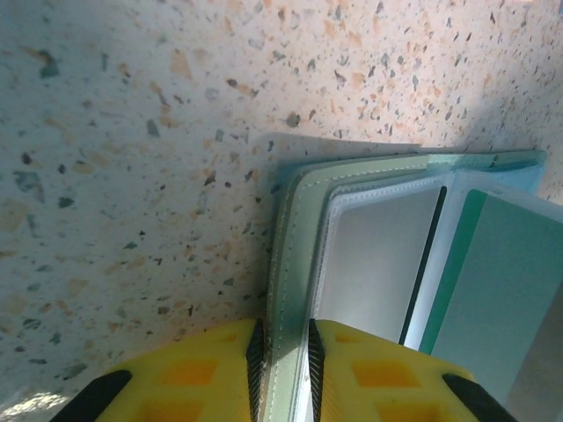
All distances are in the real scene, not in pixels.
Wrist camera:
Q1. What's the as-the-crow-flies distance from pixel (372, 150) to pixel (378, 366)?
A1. Around 0.056 m.

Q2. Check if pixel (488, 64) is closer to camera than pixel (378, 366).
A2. no

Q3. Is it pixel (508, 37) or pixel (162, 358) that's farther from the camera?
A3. pixel (508, 37)

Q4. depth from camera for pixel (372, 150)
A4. 0.096 m or so.

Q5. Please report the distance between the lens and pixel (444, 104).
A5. The camera is 0.107 m from pixel (444, 104).

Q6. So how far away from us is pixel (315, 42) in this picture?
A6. About 0.072 m from the camera.

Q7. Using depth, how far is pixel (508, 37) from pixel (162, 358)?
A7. Looks like 0.139 m.

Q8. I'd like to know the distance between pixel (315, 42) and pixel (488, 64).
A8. The distance is about 0.075 m.

